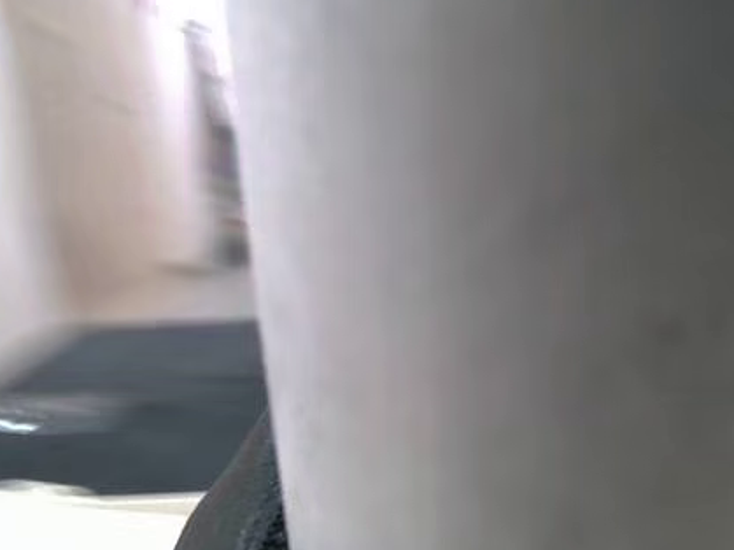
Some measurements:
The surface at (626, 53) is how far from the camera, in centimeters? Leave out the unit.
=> 3.9
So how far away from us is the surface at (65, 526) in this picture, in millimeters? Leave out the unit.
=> 357
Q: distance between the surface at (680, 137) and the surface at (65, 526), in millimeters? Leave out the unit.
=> 379
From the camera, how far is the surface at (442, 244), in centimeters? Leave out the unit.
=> 4.7
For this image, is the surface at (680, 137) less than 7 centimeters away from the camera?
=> Yes.
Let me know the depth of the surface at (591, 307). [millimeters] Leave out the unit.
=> 44
